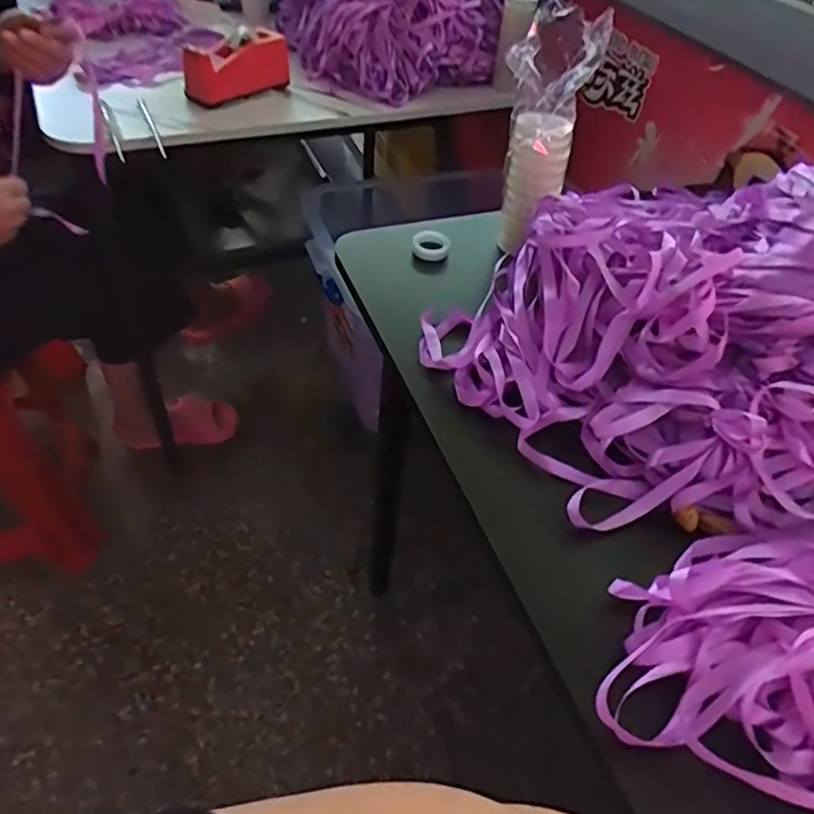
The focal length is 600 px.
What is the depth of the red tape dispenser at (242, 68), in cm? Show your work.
Edges: (184, 82), (288, 53)
True span ≈ 16.6 cm
Span in the image = √((288 − 184)² + (82 − 53)²) = 108 px
Depth = focal length × true span ÷ span in the image = 600 × 16.6 ÷ 108 = 92.2 cm
